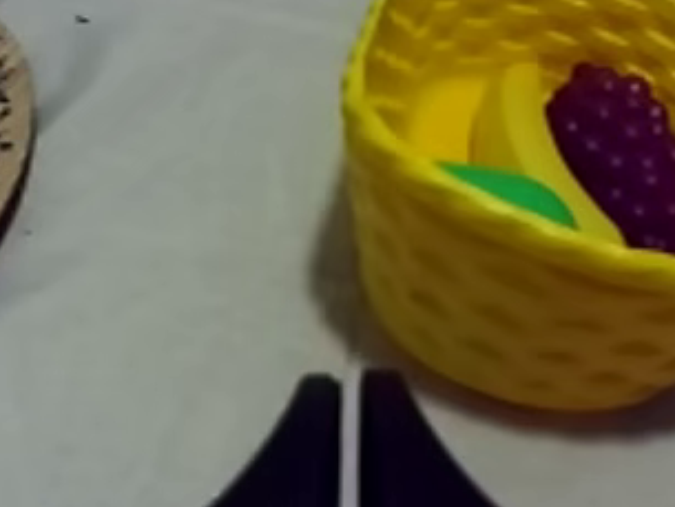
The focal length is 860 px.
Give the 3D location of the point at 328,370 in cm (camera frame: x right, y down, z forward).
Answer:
(-0.3, 4.4, 31.9)

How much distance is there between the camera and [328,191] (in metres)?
0.38

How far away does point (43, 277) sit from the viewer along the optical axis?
326mm

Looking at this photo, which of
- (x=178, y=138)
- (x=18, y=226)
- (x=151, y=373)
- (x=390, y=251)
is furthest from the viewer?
(x=178, y=138)

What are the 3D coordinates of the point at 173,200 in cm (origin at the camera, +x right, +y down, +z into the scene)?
(-7.0, -2.2, 36.3)

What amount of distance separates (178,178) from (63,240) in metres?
0.06

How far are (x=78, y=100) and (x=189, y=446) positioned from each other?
188 millimetres

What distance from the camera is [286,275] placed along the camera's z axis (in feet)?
1.13

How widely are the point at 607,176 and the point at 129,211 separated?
0.20 m

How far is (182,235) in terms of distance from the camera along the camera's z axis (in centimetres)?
35.1

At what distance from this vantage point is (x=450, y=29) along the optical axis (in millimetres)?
408

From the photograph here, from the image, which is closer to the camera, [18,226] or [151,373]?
[151,373]

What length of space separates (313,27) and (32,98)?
0.528ft

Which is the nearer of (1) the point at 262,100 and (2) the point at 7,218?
(2) the point at 7,218

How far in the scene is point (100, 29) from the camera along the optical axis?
43.4 cm

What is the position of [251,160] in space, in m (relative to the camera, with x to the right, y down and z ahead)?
(-0.039, -0.042, 0.385)

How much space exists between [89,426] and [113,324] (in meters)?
0.04

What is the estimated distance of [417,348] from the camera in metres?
0.31

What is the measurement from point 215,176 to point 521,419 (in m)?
0.17

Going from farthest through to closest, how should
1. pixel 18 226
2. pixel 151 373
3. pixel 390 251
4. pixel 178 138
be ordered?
pixel 178 138
pixel 18 226
pixel 151 373
pixel 390 251

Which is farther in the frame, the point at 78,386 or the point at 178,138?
the point at 178,138

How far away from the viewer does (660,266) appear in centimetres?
22.6

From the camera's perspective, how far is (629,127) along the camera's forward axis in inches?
14.39
